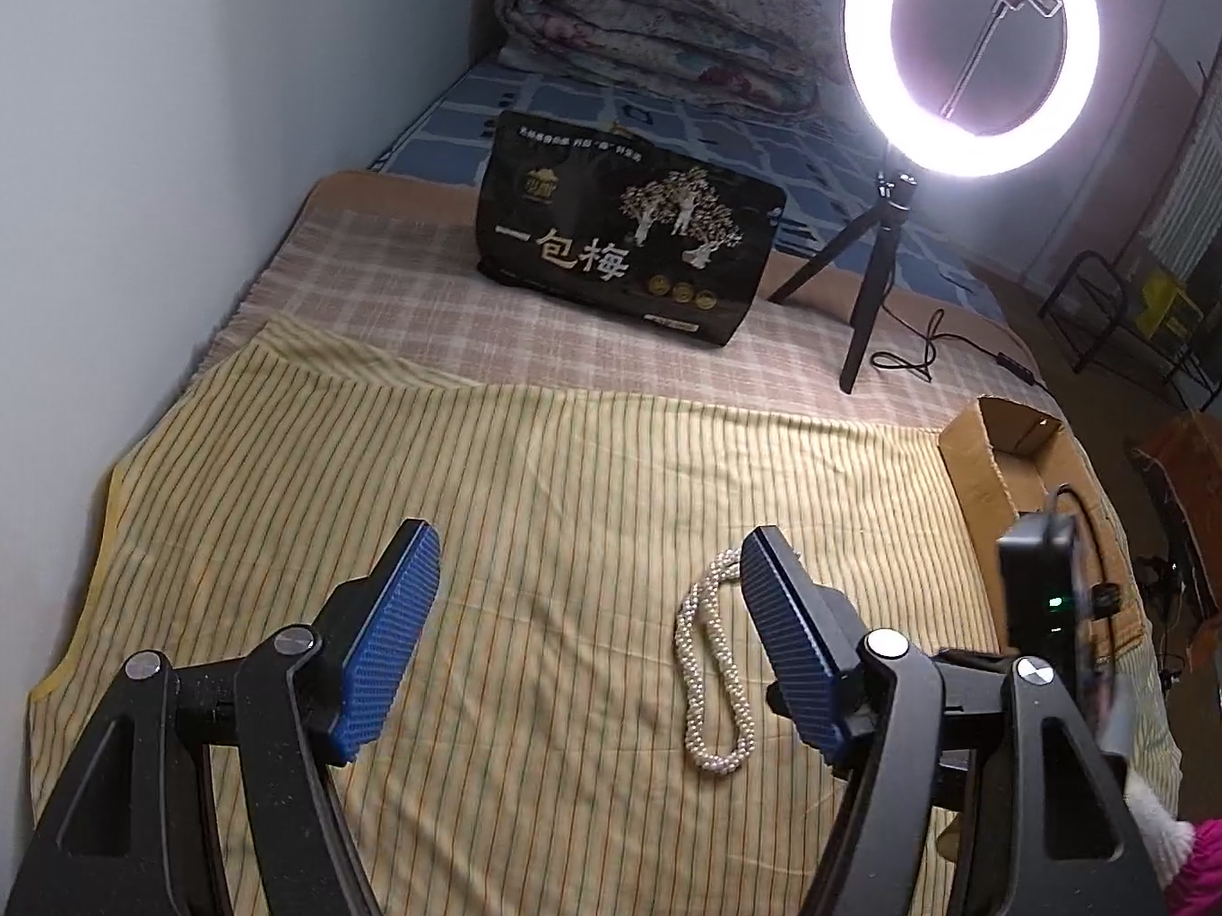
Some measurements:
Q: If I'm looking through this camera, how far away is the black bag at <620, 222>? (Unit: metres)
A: ~0.428m
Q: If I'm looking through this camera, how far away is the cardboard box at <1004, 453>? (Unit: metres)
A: ~0.456m
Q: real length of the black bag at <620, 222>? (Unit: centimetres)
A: ~23.8cm
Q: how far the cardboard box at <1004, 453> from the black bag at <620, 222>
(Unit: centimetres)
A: ~45.8cm
